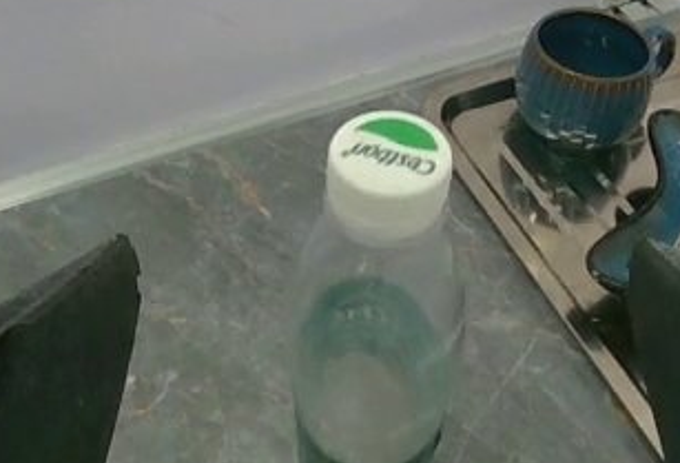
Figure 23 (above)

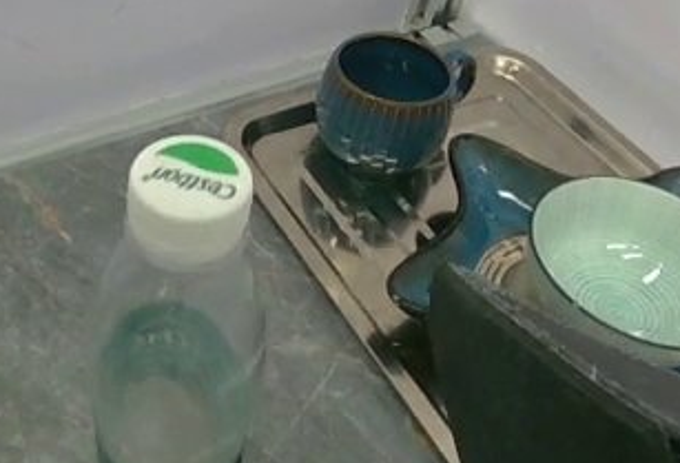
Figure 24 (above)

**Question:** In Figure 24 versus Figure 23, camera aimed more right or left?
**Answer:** right

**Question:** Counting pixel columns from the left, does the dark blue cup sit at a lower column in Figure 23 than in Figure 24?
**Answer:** no

